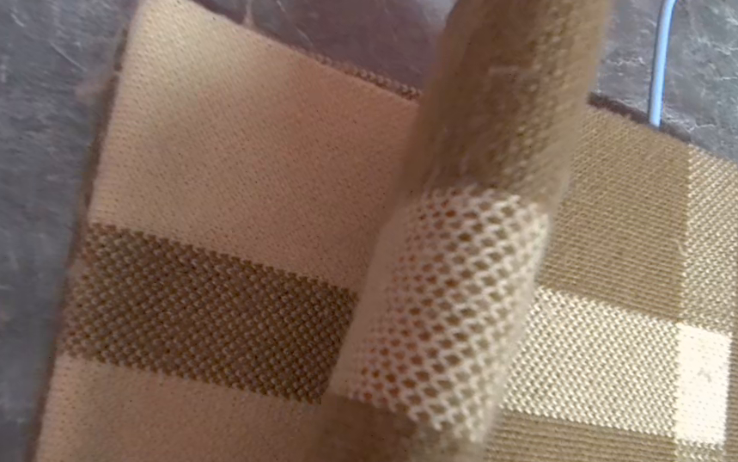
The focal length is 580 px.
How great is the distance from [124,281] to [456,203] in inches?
3.36

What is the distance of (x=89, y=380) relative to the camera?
12.8 cm

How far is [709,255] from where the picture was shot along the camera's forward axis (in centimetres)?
23.2

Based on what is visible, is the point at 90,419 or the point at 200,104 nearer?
the point at 90,419

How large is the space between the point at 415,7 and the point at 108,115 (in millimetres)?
101

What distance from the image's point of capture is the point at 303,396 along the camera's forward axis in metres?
0.14

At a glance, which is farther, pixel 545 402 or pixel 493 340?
pixel 545 402

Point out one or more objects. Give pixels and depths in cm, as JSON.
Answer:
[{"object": "scarf", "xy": [473, 296], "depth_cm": 8.7}]

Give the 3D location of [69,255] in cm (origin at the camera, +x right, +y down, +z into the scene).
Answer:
(-7.4, 0.6, 13.7)

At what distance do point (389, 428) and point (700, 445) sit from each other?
0.18m

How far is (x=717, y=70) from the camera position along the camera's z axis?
256 mm

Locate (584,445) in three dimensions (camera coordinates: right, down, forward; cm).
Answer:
(6.8, 6.4, 18.5)

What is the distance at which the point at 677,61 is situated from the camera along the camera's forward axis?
0.804 feet

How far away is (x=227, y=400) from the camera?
0.14 metres

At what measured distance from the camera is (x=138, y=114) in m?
0.14

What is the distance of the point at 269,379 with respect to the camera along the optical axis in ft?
0.47

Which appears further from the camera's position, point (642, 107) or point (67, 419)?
point (642, 107)

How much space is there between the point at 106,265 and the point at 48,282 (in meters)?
0.01
